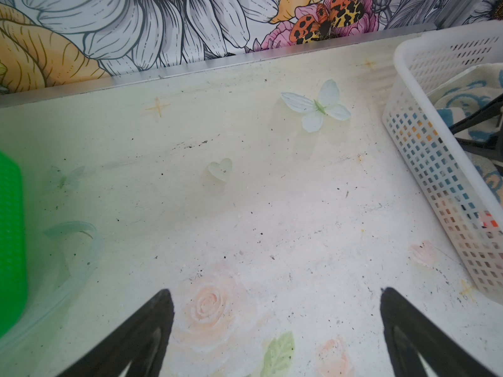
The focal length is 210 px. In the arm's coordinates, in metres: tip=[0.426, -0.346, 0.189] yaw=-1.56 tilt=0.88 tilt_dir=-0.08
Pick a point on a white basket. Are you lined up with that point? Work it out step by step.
White basket: pixel (431, 58)
Where the gripper would land, going straight down: (261, 290)
Gap right in the image ≈ 0.232 m
Gap up in the image ≈ 0.277 m
Image right, in the arm's axes = (cos(yaw), sin(yaw)) = (cos(-1.56), sin(-1.56)) = (0.011, -1.000)
Image up, in the arm's axes = (-sin(yaw), cos(yaw)) = (1.000, 0.011)
Move = gap right × image right + gap up × image up = 0.232 × (0.011, -1.000) + 0.277 × (1.000, 0.011) = (0.280, -0.229) m
Target = tip + move = (0.426, -0.346) + (0.280, -0.229) = (0.706, -0.575) m
Distance to move = √(0.280² + (-0.229)²) = 0.362 m
Lined up (within 0.02 m)? 0.362 ≥ 0.02, so no
